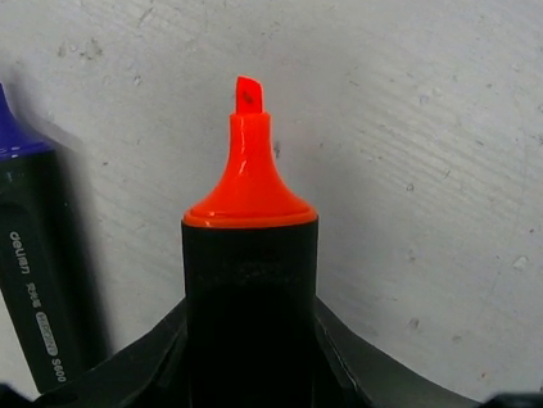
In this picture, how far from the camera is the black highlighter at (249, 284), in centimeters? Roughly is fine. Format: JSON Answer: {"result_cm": 10}
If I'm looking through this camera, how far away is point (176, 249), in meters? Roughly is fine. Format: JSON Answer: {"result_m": 0.15}
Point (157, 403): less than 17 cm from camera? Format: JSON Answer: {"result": true}
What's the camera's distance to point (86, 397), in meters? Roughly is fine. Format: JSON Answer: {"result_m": 0.07}
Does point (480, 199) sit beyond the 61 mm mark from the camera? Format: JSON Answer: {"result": true}
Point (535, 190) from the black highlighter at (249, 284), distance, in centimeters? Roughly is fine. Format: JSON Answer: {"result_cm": 9}
